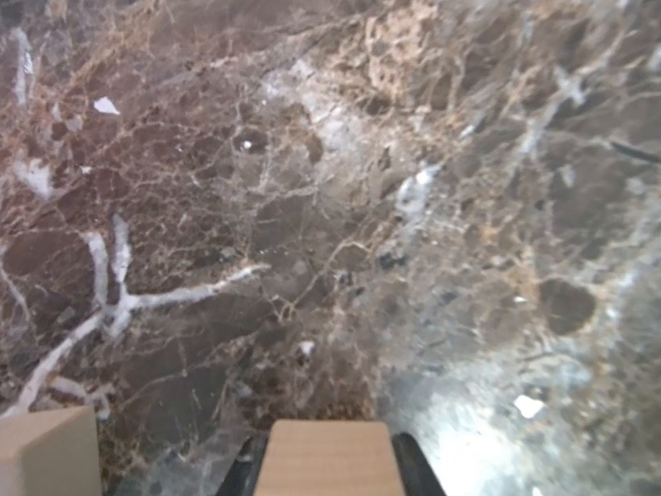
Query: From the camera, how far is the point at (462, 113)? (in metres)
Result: Around 0.118 m.
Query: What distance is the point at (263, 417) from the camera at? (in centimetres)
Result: Around 11.5 cm.
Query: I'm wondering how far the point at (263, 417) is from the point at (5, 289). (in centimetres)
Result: Around 9.0 cm.
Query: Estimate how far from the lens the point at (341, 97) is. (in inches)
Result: Around 4.7 in.
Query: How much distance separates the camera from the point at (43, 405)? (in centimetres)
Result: Around 11.6 cm.
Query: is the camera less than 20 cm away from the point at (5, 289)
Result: Yep.
